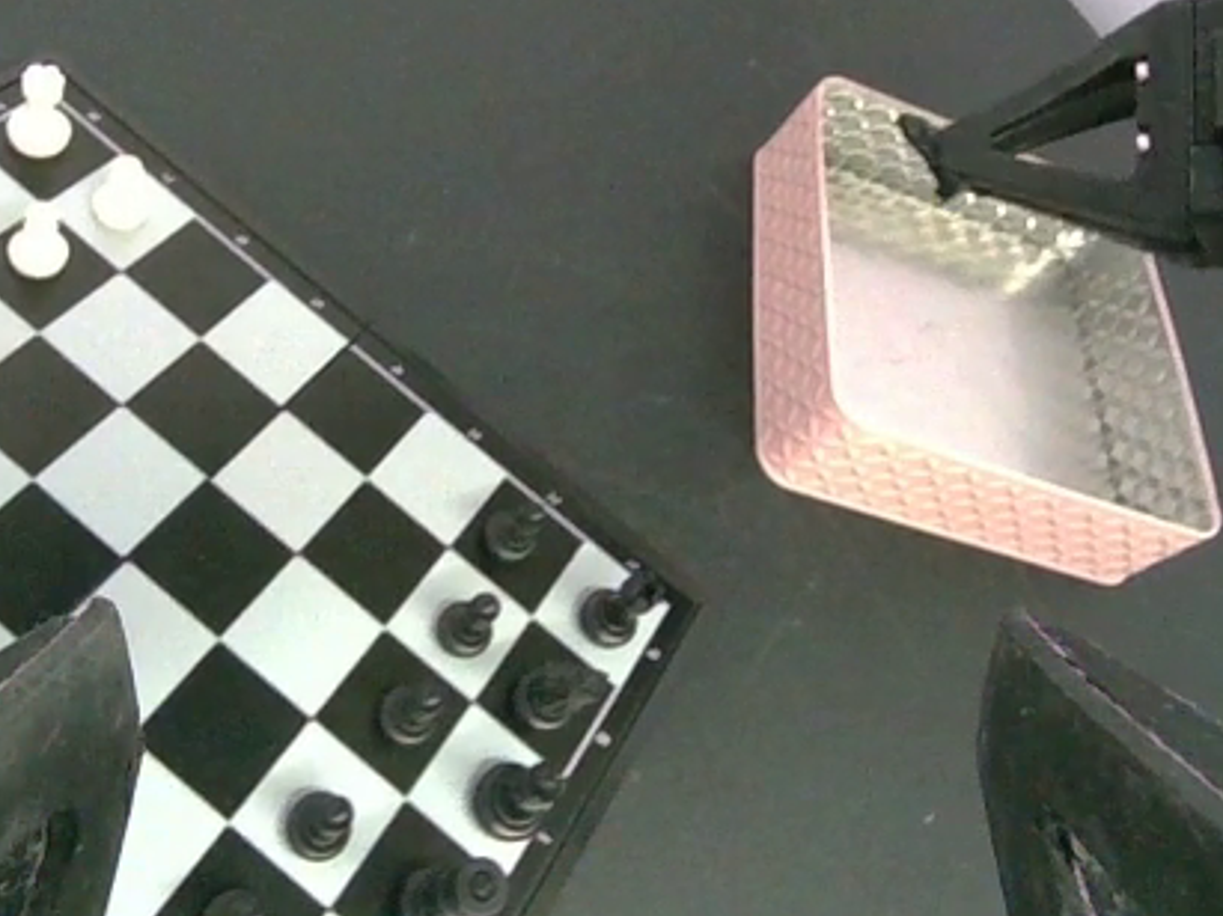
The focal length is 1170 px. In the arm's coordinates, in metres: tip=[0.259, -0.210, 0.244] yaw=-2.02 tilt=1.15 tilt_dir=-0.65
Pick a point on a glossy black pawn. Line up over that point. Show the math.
Glossy black pawn: pixel (441, 899)
Going straight down, the gripper lands: below the picture
Offset right in the picture ~ 0.058 m
Offset up in the picture ~ 0.022 m
Picture right, in the arm's axes = (cos(yaw), sin(yaw)) = (cos(-2.02), sin(-2.02)) = (-0.434, -0.901)
Picture up, in the arm's axes = (-sin(yaw), cos(yaw)) = (0.901, -0.434)
Move = offset right * picture right + offset up * picture up = 0.058 * (-0.434, -0.901) + 0.022 * (0.901, -0.434) = (-0.005, -0.062) m
New position = tip + move = (0.259, -0.210) + (-0.005, -0.062) = (0.254, -0.272) m
Distance to move = sqrt((-0.005)**2 + (-0.062)**2) = 0.062 m
Lined up before moving (within 0.02 m)? 0.062 >= 0.02, so no
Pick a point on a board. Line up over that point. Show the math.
Board: pixel (177, 438)
Going straight down, the gripper lands: below the picture
Offset right in the picture ~ -0.026 m
Offset up in the picture ~ 0.133 m
Picture right, in the arm's axes = (cos(yaw), sin(yaw)) = (cos(-2.02), sin(-2.02)) = (-0.434, -0.901)
Picture up, in the arm's axes = (-sin(yaw), cos(yaw)) = (0.901, -0.434)
Move = offset right * picture right + offset up * picture up = -0.026 * (-0.434, -0.901) + 0.133 * (0.901, -0.434) = (0.131, -0.034) m
New position = tip + move = (0.259, -0.210) + (0.131, -0.034) = (0.390, -0.244) m
Distance to move = sqrt(0.131**2 + (-0.034)**2) = 0.135 m
Lined up before moving (within 0.02 m)? 0.135 >= 0.02, so no
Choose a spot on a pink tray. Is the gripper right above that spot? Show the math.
Pink tray: pixel (971, 367)
Going straight down, the gripper lands: below the picture
Offset right in the picture ~ 0.286 m
Offset up in the picture ~ 0.248 m
Picture right, in the arm's axes = (cos(yaw), sin(yaw)) = (cos(-2.02), sin(-2.02)) = (-0.434, -0.901)
Picture up, in the arm's axes = (-sin(yaw), cos(yaw)) = (0.901, -0.434)
Move = offset right * picture right + offset up * picture up = 0.286 * (-0.434, -0.901) + 0.248 * (0.901, -0.434) = (0.099, -0.365) m
New position = tip + move = (0.259, -0.210) + (0.099, -0.365) = (0.358, -0.575) m
Distance to move = sqrt(0.099**2 + (-0.365)**2) = 0.378 m
Lined up (within 0.02 m)? 0.378 >= 0.02, so no
